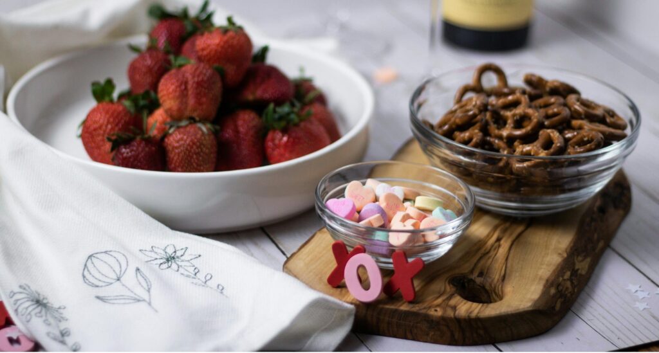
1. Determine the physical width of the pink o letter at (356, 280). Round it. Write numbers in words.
two centimetres
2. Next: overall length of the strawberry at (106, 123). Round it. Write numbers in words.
five centimetres
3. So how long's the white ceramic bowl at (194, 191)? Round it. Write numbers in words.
twenty-three centimetres
